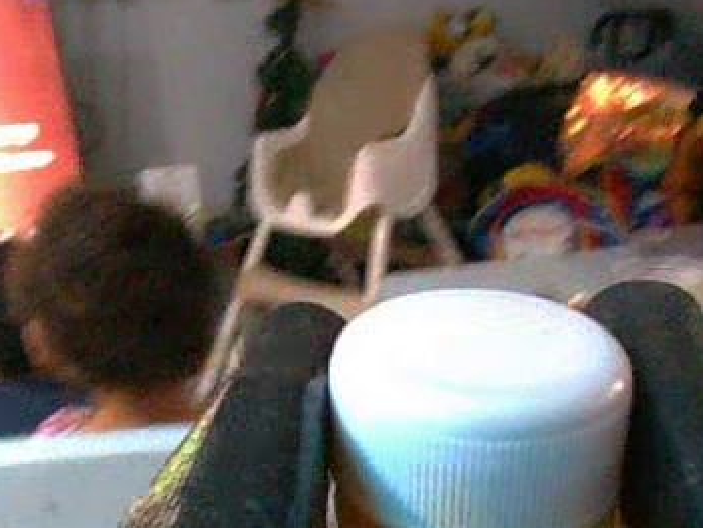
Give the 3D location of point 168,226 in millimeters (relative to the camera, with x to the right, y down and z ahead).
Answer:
(-172, -35, 783)

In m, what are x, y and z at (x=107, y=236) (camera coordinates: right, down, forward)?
(-0.219, -0.024, 0.750)

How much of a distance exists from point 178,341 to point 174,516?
2.338ft

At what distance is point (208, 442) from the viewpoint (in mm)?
67

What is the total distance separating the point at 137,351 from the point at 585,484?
71.2cm

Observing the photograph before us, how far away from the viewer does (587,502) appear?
6.8 cm

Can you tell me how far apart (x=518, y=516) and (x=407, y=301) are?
1.11 inches

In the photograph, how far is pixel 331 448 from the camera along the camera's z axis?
0.07 metres

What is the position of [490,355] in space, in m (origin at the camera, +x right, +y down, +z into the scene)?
(0.013, 0.008, 0.073)

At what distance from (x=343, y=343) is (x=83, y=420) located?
79.8 cm

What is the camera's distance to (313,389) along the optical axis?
7.4cm

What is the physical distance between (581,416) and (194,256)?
0.73 m

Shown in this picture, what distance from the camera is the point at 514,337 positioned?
0.249 ft

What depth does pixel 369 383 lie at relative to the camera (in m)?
0.07

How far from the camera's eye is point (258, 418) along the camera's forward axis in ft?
0.23

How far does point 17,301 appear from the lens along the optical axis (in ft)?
2.53

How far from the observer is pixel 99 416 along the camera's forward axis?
0.79 meters
